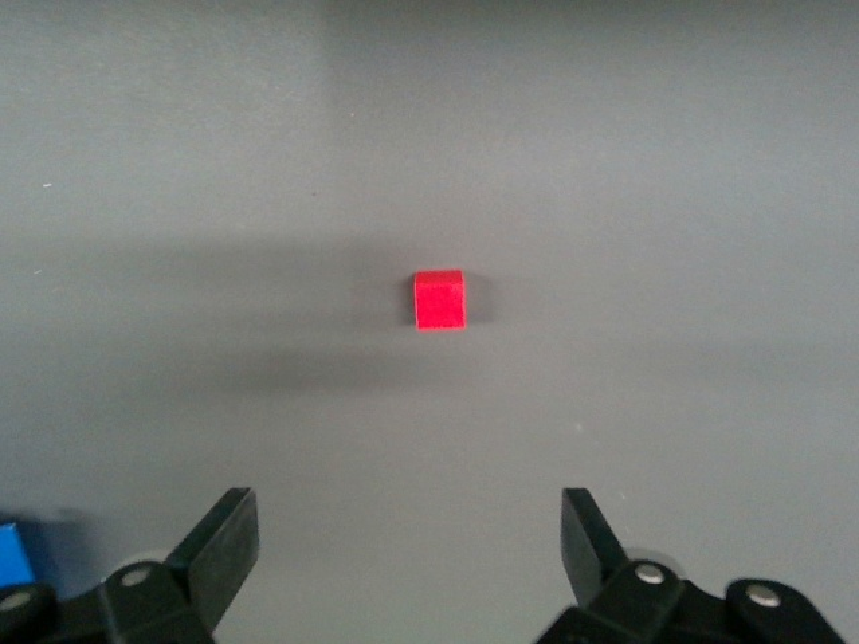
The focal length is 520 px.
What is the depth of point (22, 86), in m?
0.36
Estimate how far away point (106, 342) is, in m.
0.42
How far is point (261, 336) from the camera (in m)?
0.42
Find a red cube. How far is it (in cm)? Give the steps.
Position in the image: (439, 289)
Opposite edges: (440, 271), (440, 330)
Apparent size = 330 − 271 = 59 px
Actual size ≈ 4.4 cm
Distance = focal length × actual size / apparent size = 520 × 4.4 / 59 = 38.8 cm
